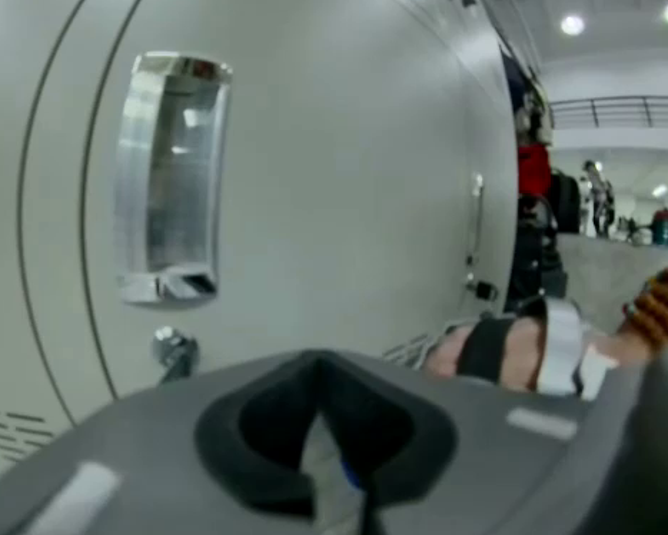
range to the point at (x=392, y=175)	13.4 centimetres
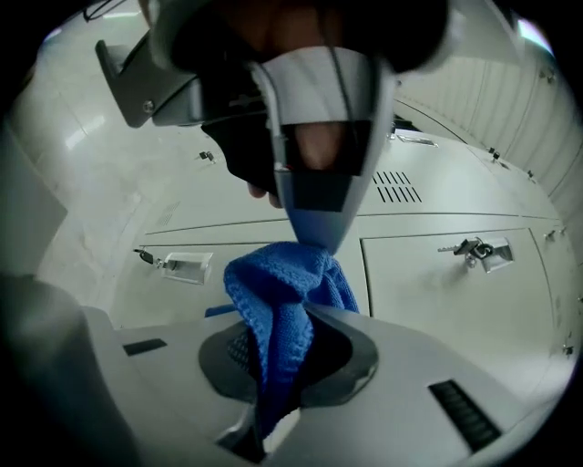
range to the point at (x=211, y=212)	21.0 centimetres
